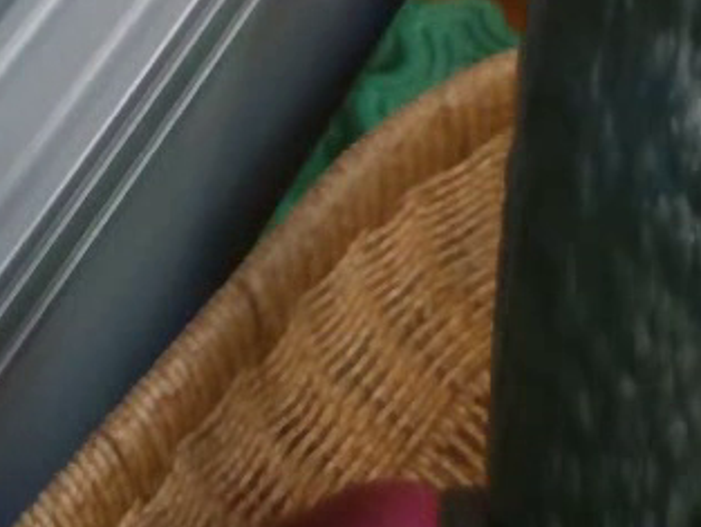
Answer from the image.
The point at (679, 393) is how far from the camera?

~15.2 centimeters

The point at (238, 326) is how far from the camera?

~33.5 centimeters

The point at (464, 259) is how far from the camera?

~36.5 centimeters

